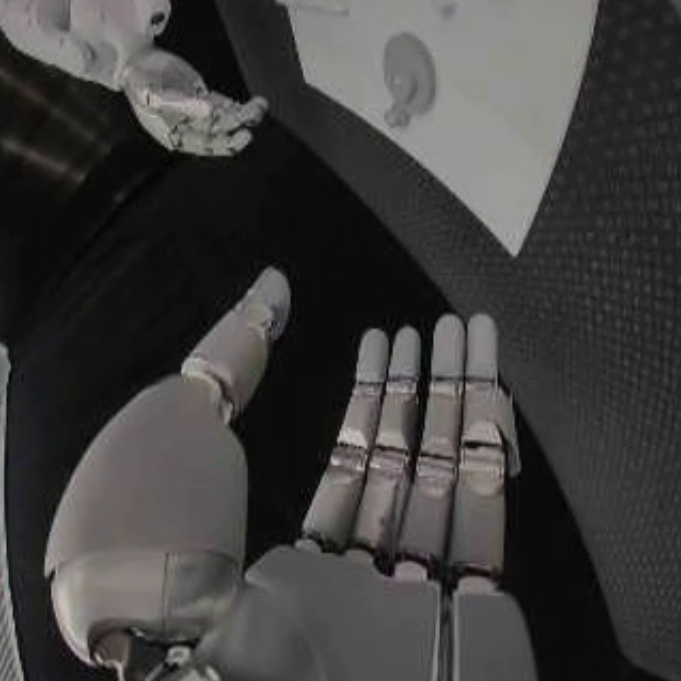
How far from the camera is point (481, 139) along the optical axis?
8.23 inches

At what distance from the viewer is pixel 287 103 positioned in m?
0.506

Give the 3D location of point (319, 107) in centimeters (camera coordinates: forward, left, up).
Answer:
(41.8, 2.3, 29.9)

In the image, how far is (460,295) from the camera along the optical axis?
0.355m

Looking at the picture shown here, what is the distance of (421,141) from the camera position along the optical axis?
0.273m

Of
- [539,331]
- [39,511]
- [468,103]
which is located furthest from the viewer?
[39,511]

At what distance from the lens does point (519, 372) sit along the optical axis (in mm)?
300

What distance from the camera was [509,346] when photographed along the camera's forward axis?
0.302 metres

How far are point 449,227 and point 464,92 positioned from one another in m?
0.129

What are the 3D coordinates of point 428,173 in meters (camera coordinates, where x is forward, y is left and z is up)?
(0.296, -0.097, 0.144)

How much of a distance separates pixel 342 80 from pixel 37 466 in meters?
1.195

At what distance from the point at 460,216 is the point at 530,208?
9.1 centimetres

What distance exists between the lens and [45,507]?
519mm

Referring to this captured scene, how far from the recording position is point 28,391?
2.337 ft

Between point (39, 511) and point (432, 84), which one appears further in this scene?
point (39, 511)

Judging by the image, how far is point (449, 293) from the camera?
378mm

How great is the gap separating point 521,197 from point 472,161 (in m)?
0.051

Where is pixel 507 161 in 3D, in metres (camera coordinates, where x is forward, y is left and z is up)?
(0.198, -0.133, 0.113)

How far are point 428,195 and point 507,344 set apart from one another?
0.158m

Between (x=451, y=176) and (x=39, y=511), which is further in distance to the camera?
(x=39, y=511)

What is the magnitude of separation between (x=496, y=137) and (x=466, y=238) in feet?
0.347

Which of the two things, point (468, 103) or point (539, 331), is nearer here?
point (468, 103)

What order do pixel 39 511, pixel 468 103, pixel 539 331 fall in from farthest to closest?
pixel 39 511, pixel 539 331, pixel 468 103
